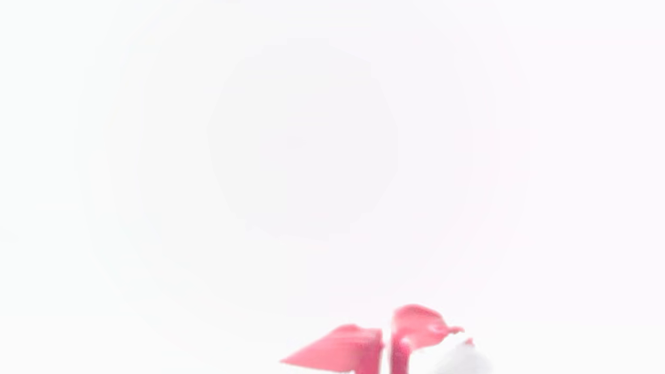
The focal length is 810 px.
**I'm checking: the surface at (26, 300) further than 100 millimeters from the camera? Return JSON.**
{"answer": true}

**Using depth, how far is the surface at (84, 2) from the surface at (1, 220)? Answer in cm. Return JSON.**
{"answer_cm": 8.3}

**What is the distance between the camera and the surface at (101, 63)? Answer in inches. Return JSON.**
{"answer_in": 9.8}

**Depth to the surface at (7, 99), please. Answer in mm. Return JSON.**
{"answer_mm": 253}

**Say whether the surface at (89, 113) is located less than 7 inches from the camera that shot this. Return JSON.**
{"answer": false}

